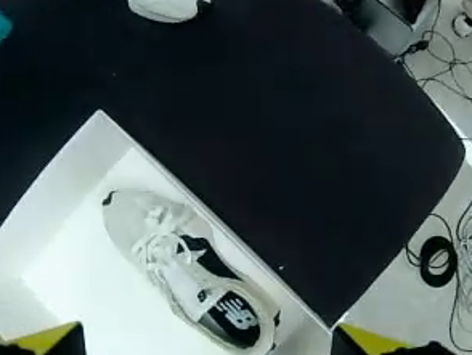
Which half of the photo, right or left, would you crop off to get rid of the shoe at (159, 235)?
left
Hooking the shoe and towing it rightward across the picture would take it which way, toward the centre or away from the centre?
toward the centre
